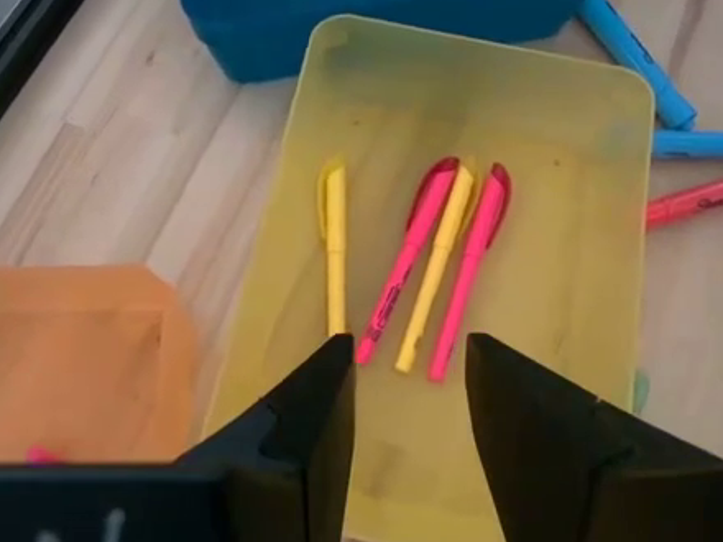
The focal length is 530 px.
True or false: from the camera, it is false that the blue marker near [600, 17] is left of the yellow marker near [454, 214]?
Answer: true
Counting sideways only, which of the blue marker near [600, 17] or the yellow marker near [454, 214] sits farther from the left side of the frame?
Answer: the blue marker
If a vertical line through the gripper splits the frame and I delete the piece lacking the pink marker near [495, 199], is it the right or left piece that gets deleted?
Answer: left
